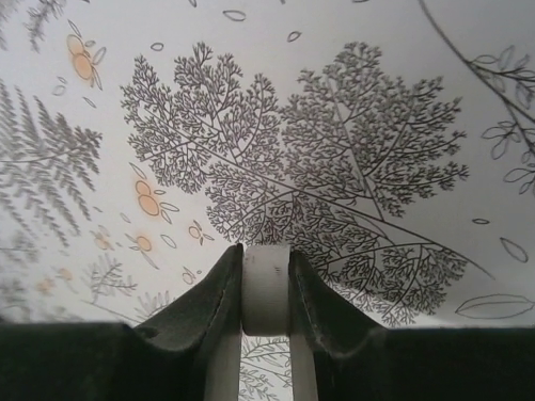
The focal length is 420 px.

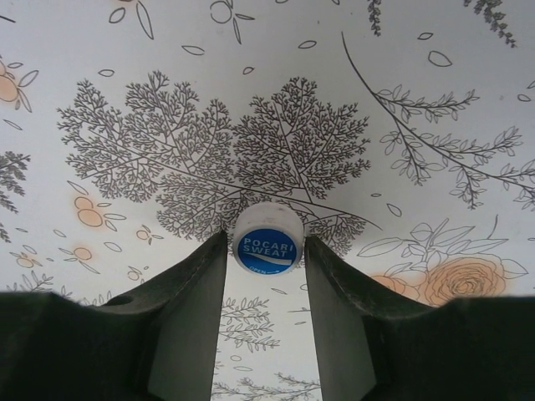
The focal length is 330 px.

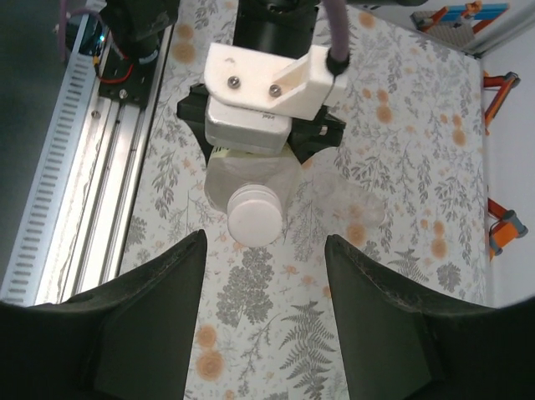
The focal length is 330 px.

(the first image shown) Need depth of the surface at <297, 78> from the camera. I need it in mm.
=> 119
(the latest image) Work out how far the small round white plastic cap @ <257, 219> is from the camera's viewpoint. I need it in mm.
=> 172
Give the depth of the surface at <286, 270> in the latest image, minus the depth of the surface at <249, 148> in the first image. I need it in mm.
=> 405
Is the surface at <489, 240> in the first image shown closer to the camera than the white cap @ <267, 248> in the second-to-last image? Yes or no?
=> Yes
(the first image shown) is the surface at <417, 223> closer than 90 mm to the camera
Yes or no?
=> No
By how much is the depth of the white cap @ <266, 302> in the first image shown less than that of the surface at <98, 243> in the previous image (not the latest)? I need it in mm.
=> 27
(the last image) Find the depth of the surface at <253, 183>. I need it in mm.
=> 197
